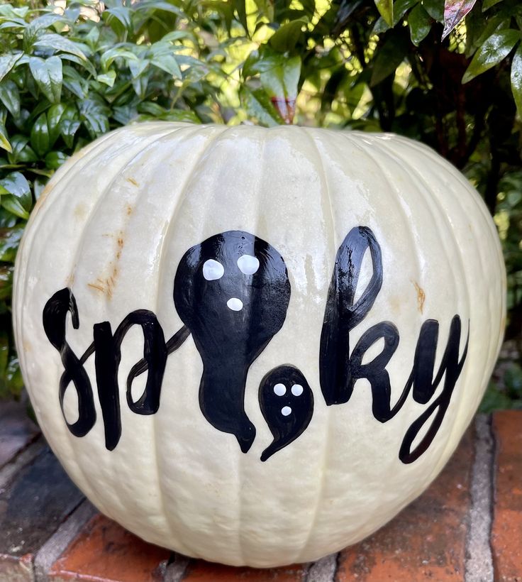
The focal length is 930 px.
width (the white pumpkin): 29.2 cm
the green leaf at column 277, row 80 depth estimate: 68.5 cm
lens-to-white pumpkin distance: 53.1 cm
